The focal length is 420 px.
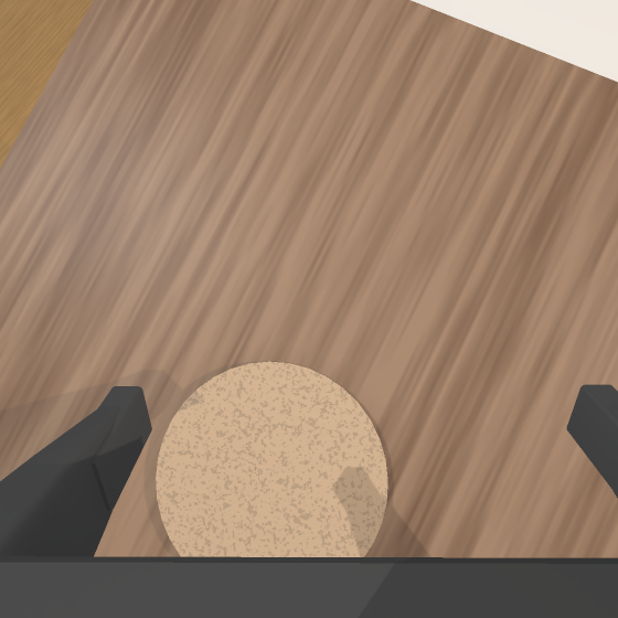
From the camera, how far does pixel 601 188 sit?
0.581 ft

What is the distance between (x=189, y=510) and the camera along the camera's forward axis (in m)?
0.173

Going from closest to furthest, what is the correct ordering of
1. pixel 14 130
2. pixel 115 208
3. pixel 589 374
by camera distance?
pixel 589 374
pixel 115 208
pixel 14 130

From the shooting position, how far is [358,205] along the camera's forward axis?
7.24 inches

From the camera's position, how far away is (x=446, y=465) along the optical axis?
0.171 meters

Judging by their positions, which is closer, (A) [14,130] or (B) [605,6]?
(B) [605,6]

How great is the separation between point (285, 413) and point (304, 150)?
4.55 inches

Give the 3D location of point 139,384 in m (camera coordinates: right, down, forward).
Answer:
(-0.074, 0.033, 0.183)

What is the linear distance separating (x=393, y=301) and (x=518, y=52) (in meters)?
0.124

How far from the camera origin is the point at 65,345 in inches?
7.38

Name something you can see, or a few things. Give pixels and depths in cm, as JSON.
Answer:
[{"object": "coaster", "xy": [272, 468], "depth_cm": 17.2}]

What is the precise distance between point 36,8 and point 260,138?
1.576 metres

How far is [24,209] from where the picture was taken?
195 millimetres

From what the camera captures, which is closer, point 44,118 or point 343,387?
point 343,387

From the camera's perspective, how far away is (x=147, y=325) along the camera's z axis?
186 millimetres

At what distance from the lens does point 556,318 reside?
0.569 ft

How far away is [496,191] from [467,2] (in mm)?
90

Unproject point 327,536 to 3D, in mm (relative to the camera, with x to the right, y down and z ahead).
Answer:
(7, 92, 168)
